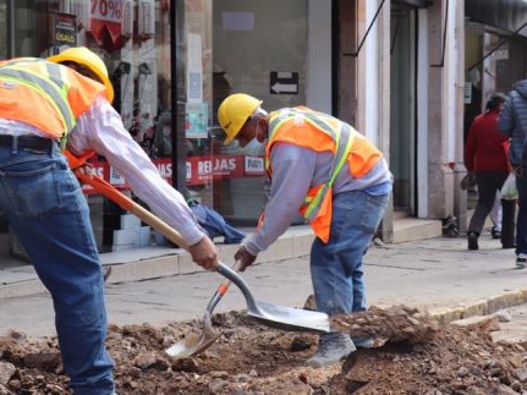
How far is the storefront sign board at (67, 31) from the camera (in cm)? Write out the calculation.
Edges: (65, 13), (65, 44)
True size: about 27.0 cm
Apparent size = 44 - 13 = 31 px
Focal length: about 1250 px
Distance from the camera = focal length * true size / apparent size = 1250 * 27.0 / 31 = 1088.7 cm
